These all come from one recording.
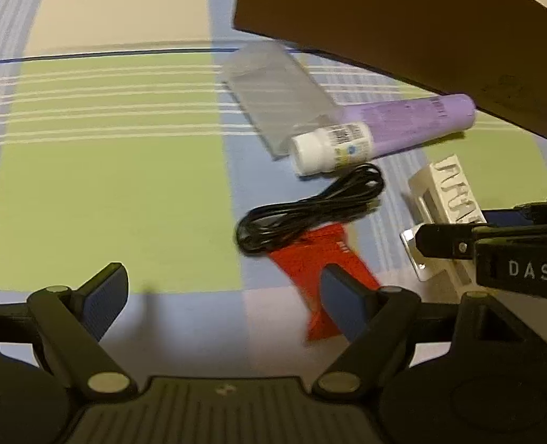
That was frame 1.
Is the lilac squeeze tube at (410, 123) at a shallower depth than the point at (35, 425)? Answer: no
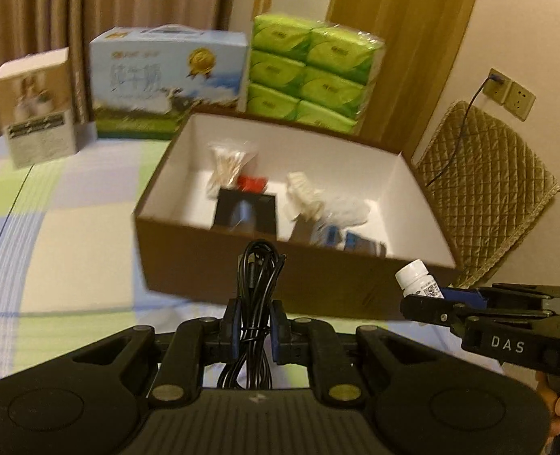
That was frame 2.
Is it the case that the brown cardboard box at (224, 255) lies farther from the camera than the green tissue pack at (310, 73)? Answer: no
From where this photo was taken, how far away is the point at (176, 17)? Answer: The depth is 105.8 centimeters.
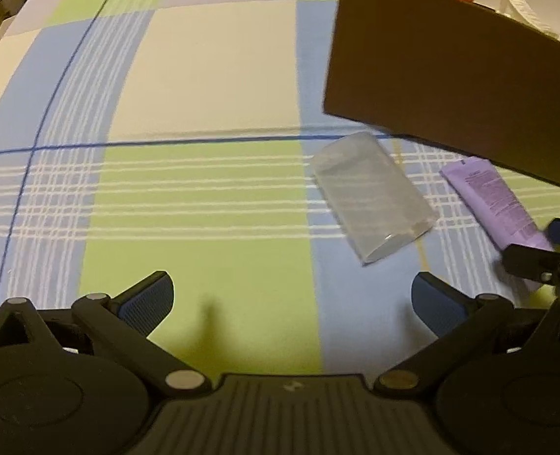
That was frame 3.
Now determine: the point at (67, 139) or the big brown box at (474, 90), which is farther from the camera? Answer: Looks like the point at (67, 139).
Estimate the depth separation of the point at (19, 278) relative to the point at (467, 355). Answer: Around 13.8 centimeters deeper.
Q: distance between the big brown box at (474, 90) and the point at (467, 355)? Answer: Just about 18.3 centimeters.
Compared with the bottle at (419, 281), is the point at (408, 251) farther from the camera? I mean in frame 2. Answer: yes
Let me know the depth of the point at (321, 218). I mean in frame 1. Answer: Around 21.7 centimeters.
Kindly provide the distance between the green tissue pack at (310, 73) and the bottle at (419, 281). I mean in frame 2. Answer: Straight line: 49.7 centimeters.
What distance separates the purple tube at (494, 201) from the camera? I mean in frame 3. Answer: That's 21.5 centimeters.
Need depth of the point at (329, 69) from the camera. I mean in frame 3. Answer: Around 21.7 centimeters.
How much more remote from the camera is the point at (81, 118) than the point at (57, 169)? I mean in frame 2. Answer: My estimate is 62.3 centimeters.
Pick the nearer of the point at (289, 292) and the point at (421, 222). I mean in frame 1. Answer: The point at (289, 292).
